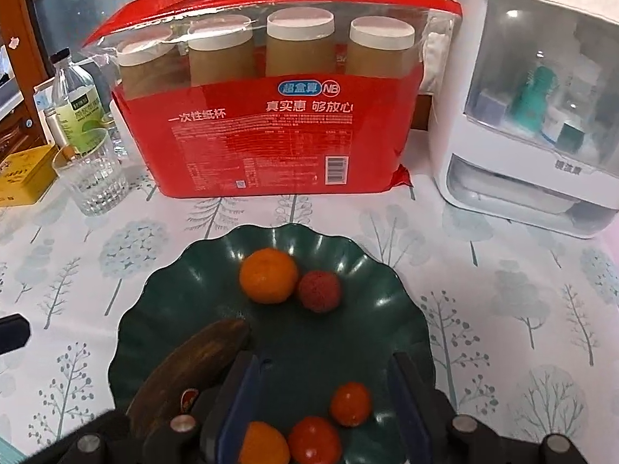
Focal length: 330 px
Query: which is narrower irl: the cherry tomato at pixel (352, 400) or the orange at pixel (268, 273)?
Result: the cherry tomato
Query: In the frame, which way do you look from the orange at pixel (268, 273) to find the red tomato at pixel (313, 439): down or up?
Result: down
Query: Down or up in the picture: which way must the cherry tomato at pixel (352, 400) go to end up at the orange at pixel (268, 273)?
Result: up
